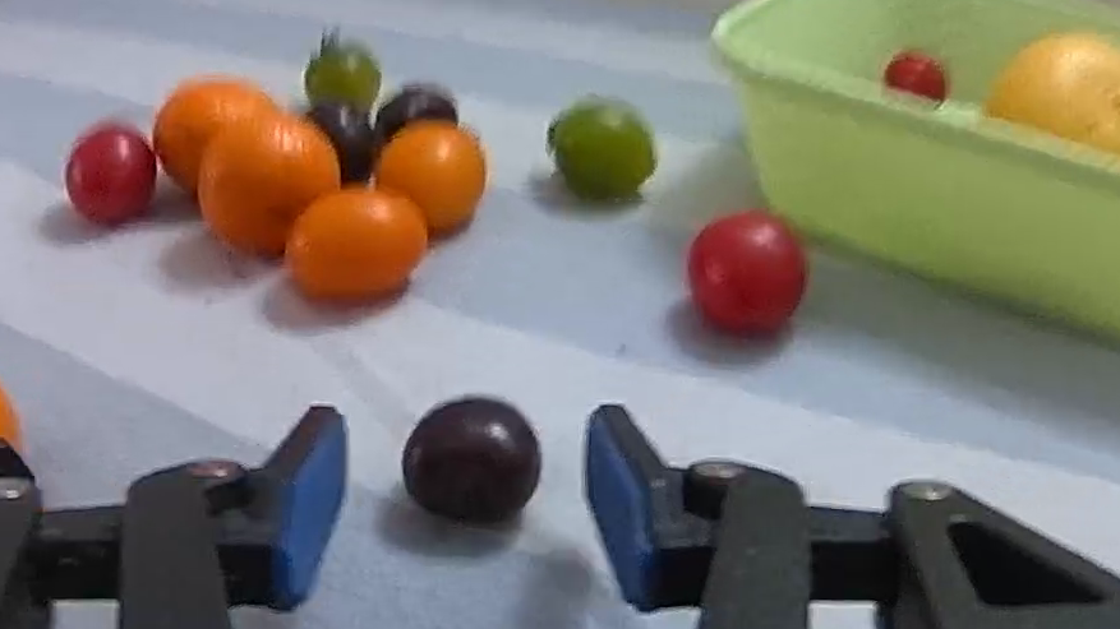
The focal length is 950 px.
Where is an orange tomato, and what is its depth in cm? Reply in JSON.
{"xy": [431, 163], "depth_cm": 25.5}
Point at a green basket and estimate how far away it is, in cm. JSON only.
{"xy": [1019, 216], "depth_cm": 21.0}
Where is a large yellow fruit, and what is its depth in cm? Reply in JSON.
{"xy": [1083, 88], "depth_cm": 21.9}
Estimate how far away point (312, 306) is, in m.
0.241
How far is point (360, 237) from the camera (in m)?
0.227
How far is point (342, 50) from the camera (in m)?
0.331
